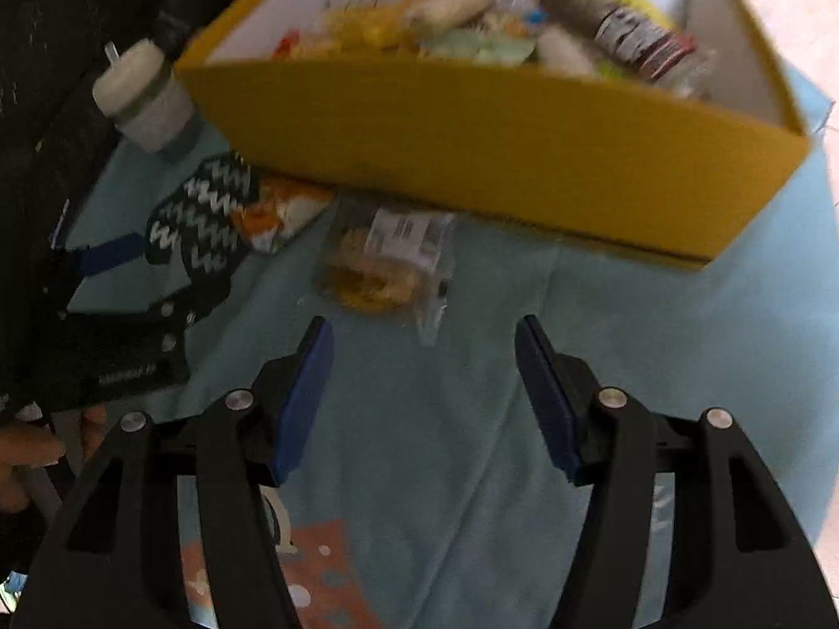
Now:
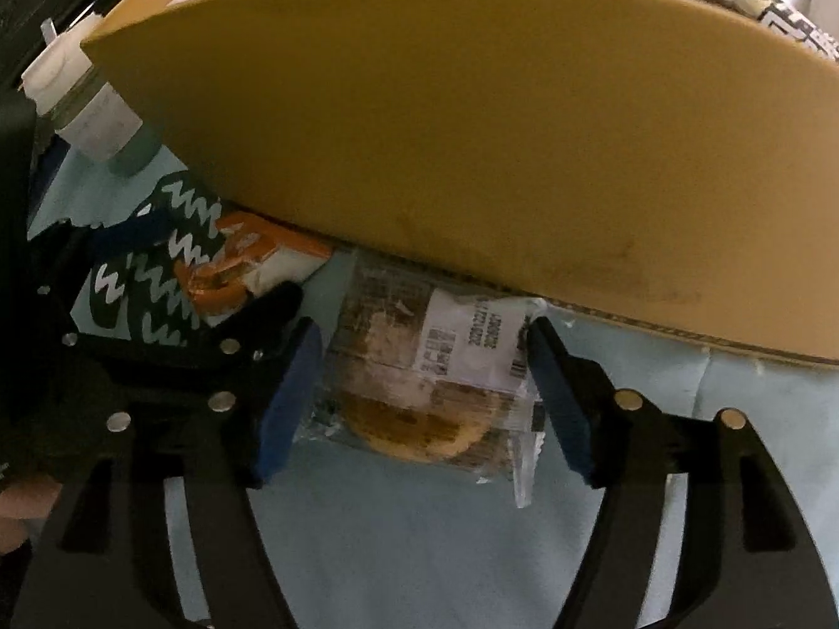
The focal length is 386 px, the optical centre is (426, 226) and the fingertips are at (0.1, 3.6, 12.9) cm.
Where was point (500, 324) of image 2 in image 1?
[413, 225]
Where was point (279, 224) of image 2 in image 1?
[298, 181]
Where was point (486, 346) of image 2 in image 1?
[405, 237]
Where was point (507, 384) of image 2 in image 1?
[420, 261]
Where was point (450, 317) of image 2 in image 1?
[385, 222]
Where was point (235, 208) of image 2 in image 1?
[268, 173]
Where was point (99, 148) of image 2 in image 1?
[153, 139]
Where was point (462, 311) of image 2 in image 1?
[393, 218]
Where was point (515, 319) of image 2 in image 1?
[424, 222]
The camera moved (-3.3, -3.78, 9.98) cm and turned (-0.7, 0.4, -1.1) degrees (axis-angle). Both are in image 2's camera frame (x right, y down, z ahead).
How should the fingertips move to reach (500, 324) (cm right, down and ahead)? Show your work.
In image 1: (413, 225)
Lens distortion: small
Without the rotation = (413, 225) rotated by (0.7, -0.4, 1.1) degrees = (410, 220)
Disparity in y = 220 - 324 = -104 px
Pixels from centre = 220 - 226 = -6 px
Depth = (focal length * move down - pixels from centre * move ahead) / disparity = (386 * (-3.78) - (-6) * 9.98) / (-104) = (-1459.08 - (-59.88)) / (-104) = -1399.2 / (-104) = 13.5 cm
Right of the camera ≈ 2.7 cm
Down from the camera ≈ 3.6 cm
Offset = (right, down, depth) - fingertips = (2.7, 3.6, 13.5) - (0.1, 3.6, 12.9) = (2.6, 0.0, 0.6) cm
Would closing now pinch that exact spot? maybe
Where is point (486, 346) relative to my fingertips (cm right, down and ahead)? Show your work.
In image 1: (405, 237)
Lens distortion: small
Without the rotation = (405, 237) rotated by (0.7, -0.4, 1.1) degrees = (402, 232)
Disparity in y = 232 - 346 = -114 px
Pixels from centre = 232 - 226 = 6 px
Depth = (focal length * move down - pixels from centre * move ahead) / disparity = (386 * (-3.78) - 6 * 9.98) / (-114) = (-1459.08 - 59.88) / (-114) = -1518.96 / (-114) = 13.3 cm
Right of the camera ≈ 2.2 cm
Down from the camera ≈ 4.3 cm
Offset = (right, down, depth) - fingertips = (2.2, 4.3, 13.3) - (0.1, 3.6, 12.9) = (2.1, 0.7, 0.4) cm
Would closing now pinch that exact spot? maybe
